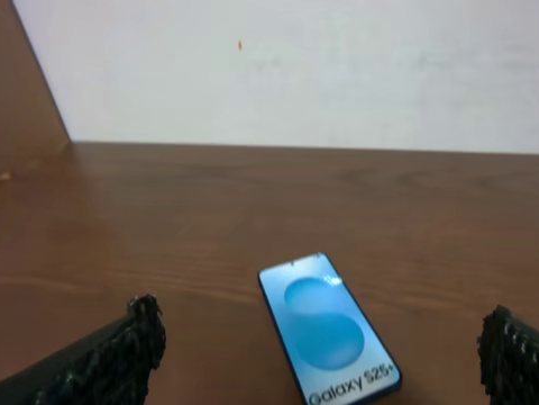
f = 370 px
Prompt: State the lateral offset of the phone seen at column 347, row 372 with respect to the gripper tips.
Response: 2.0 centimetres right

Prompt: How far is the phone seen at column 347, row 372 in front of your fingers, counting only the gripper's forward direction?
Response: roughly 11.8 centimetres

